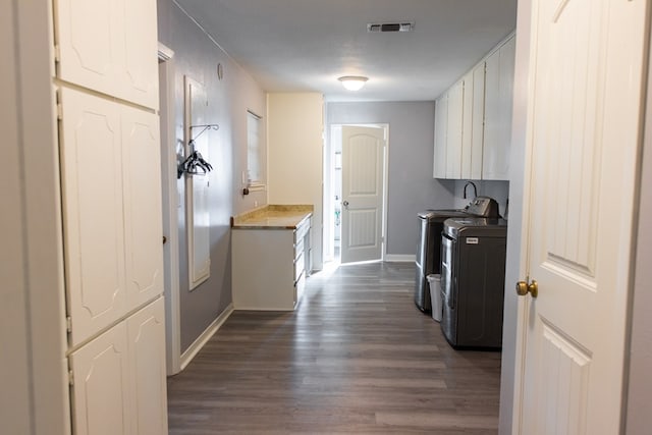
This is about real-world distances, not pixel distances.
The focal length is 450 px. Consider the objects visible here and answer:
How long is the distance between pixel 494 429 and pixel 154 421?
1.71m

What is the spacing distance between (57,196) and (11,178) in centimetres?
13

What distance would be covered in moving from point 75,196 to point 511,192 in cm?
160

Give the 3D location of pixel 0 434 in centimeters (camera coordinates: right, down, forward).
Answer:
(-92, 61, 127)

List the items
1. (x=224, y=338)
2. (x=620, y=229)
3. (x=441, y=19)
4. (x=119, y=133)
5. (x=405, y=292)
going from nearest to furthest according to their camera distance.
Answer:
1. (x=620, y=229)
2. (x=119, y=133)
3. (x=441, y=19)
4. (x=224, y=338)
5. (x=405, y=292)

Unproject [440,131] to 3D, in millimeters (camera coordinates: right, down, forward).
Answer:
(1537, -1148, 6055)

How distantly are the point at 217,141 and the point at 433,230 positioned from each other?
6.97 ft

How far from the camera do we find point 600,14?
117 centimetres

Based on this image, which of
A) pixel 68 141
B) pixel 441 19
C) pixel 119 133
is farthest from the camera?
pixel 441 19

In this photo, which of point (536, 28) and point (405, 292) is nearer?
point (536, 28)

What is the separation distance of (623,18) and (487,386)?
2418 millimetres

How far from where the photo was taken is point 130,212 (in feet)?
5.19

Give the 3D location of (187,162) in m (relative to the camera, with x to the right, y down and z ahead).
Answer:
(-0.95, -0.38, 3.10)

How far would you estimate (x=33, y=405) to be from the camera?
4.10ft

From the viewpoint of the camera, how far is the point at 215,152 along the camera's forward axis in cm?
376

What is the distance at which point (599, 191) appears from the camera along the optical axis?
115cm

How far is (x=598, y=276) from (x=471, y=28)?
2647mm

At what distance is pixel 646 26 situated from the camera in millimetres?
972

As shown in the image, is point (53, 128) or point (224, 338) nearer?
point (53, 128)

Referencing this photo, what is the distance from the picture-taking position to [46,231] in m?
1.21

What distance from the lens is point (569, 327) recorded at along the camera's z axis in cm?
129

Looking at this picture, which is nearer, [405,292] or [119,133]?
[119,133]

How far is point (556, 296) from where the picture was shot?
139 centimetres
